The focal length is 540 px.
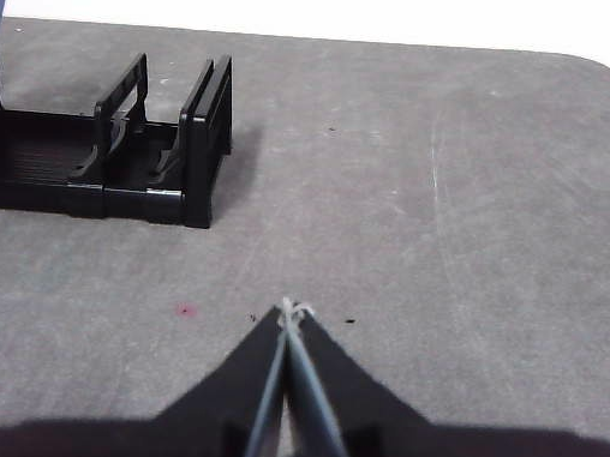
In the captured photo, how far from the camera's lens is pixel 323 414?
8.5 centimetres

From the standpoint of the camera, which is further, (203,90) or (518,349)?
(203,90)

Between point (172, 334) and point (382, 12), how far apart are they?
0.571 metres

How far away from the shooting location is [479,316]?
30.7cm

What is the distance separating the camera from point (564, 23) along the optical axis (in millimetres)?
709

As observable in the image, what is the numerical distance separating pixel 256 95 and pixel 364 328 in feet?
1.074

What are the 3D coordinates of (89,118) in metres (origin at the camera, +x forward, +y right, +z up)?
(0.424, -0.171, 0.088)

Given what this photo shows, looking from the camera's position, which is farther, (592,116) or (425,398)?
(592,116)

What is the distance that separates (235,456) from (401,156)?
412 mm

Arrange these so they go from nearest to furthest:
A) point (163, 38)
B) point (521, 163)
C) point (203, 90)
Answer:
1. point (203, 90)
2. point (521, 163)
3. point (163, 38)

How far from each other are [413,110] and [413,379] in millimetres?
338

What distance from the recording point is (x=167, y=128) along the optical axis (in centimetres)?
42.8

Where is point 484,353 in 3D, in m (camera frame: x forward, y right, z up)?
(0.285, 0.093, -0.064)

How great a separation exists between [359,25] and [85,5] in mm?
360

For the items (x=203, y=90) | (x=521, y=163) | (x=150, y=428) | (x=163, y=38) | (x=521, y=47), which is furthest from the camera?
(x=521, y=47)

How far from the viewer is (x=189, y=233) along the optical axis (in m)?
0.349

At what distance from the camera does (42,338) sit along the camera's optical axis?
26.7 centimetres

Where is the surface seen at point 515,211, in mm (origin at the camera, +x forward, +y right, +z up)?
(399, 153, 12)

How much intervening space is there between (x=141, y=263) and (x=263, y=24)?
0.493 metres

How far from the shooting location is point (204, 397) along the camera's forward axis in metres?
0.085

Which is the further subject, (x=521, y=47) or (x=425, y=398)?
(x=521, y=47)

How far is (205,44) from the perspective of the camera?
2.167ft

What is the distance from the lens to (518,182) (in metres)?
0.435
